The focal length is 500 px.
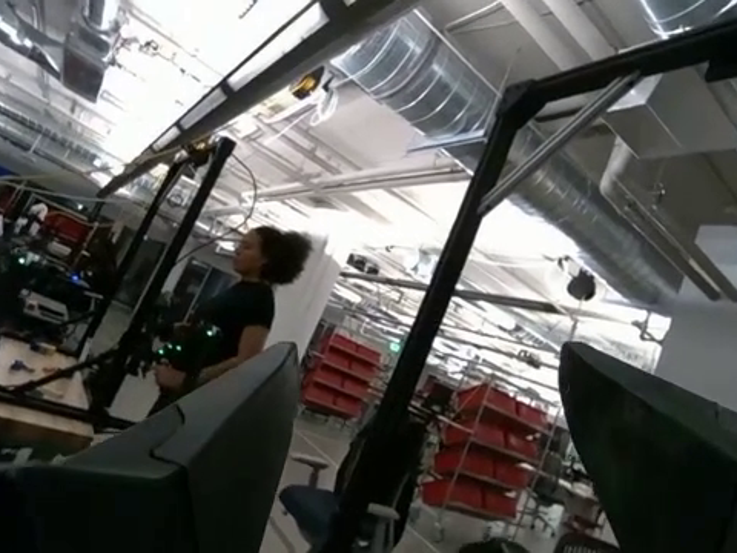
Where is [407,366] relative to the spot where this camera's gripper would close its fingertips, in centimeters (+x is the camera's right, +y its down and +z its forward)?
(4.8, 12.1, 67.1)

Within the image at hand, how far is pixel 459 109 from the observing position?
268.4 cm

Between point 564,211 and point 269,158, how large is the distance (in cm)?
332.4

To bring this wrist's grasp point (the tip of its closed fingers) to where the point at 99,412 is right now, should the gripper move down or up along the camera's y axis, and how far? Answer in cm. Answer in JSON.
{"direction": "down", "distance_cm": 42.2}

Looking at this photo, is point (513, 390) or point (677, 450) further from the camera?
point (513, 390)

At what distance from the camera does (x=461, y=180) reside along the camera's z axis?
3.71 metres

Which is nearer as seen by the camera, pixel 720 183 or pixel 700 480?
pixel 700 480

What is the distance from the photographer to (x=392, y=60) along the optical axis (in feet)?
8.15

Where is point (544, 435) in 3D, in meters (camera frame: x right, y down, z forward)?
(1.814, 1.636, 5.023)

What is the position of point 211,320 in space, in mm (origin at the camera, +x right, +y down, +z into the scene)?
(-573, 160, 1840)

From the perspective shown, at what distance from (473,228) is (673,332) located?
3.44 meters

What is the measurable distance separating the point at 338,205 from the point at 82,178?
2.67 metres

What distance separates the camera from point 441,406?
5654 millimetres

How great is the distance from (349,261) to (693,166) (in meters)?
3.76

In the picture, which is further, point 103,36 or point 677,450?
point 103,36

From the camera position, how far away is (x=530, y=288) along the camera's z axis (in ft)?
18.04

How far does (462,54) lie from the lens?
2609 mm

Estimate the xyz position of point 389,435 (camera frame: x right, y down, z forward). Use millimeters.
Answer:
(33, 245, 764)

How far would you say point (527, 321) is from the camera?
561.9 centimetres

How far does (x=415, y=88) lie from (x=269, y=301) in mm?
1418

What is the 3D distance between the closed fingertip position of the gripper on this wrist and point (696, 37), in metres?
0.70

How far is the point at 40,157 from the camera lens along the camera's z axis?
5.07 m

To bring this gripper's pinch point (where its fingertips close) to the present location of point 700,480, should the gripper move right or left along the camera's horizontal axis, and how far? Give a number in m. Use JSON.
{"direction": "right", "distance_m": 0.029}

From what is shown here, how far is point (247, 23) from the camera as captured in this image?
9.783 feet

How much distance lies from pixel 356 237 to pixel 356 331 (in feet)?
3.66

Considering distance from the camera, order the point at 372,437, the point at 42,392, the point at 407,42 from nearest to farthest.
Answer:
1. the point at 372,437
2. the point at 42,392
3. the point at 407,42

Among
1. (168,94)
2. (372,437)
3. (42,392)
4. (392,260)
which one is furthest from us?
(392,260)
